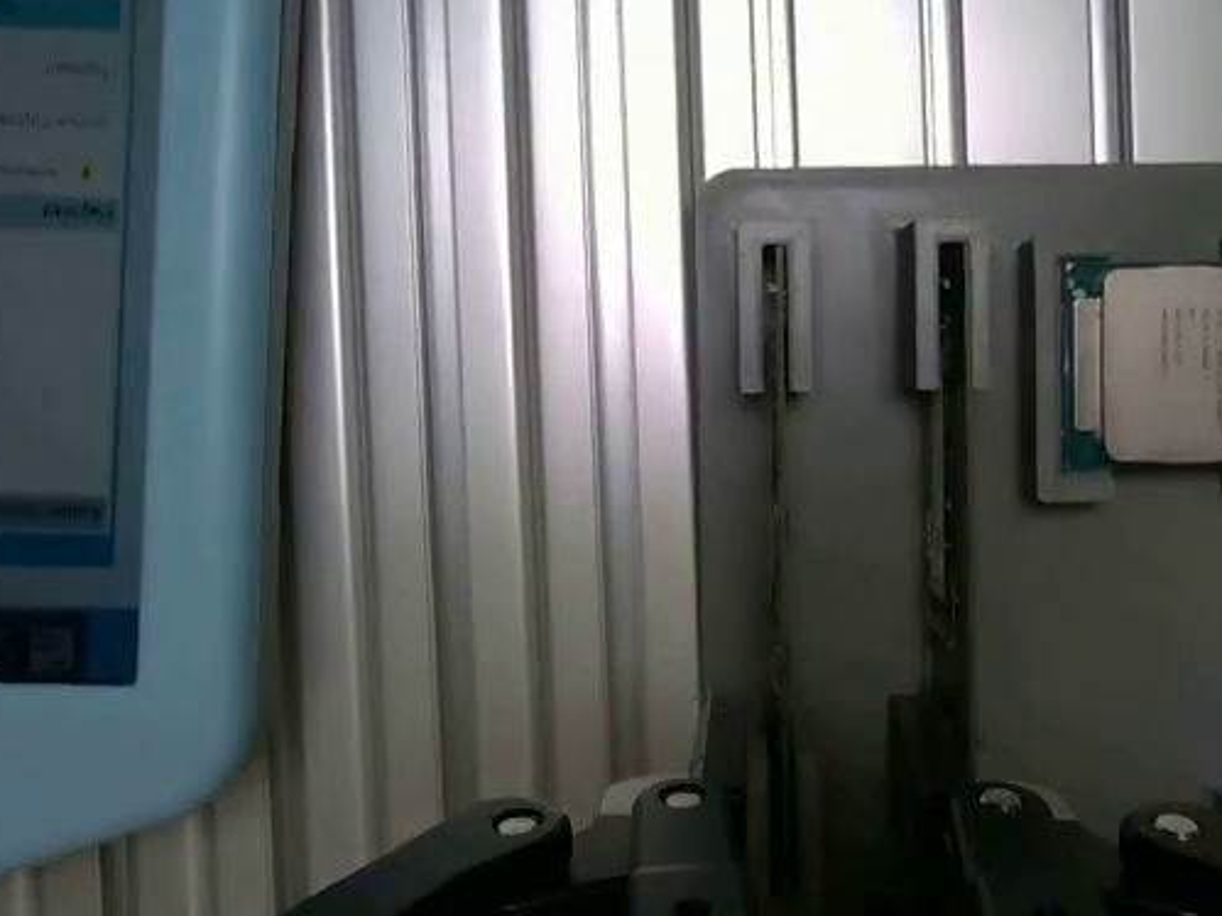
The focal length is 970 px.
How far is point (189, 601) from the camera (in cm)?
19.2
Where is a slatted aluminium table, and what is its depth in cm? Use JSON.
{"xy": [579, 373], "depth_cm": 23.0}
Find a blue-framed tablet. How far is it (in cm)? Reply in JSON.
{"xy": [86, 300], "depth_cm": 19.5}
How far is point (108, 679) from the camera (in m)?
0.19
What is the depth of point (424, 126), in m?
0.23
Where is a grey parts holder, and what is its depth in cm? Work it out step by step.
Location: (1115, 667)
Edge pixels: (1111, 167), (1111, 824)
Span in pixels = 824 - 167 = 657 px
Real span ≈ 15.2 cm
Depth = focal length × real span / span in pixels = 970 × 15.2 / 657 = 22.4 cm
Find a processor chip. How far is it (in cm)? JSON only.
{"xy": [1181, 368], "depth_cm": 20.7}
